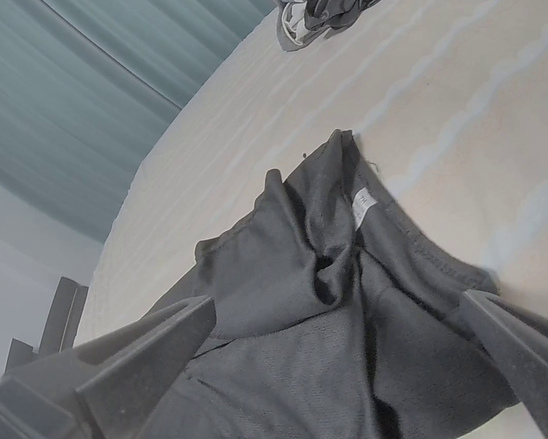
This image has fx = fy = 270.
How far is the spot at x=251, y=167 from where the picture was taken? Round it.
Around 33cm.

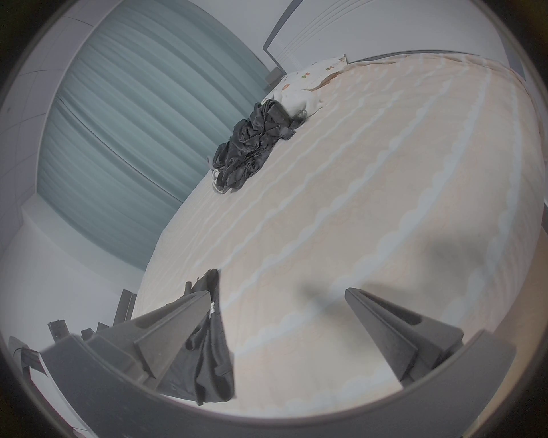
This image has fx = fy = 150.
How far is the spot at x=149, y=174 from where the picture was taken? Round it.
Around 131cm.

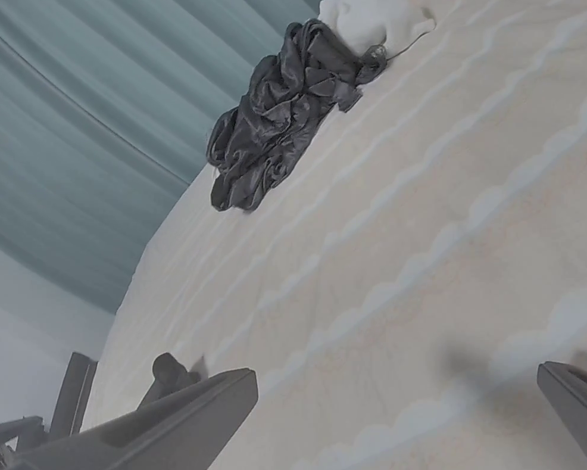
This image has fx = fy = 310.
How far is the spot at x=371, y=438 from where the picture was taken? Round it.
Around 14cm.

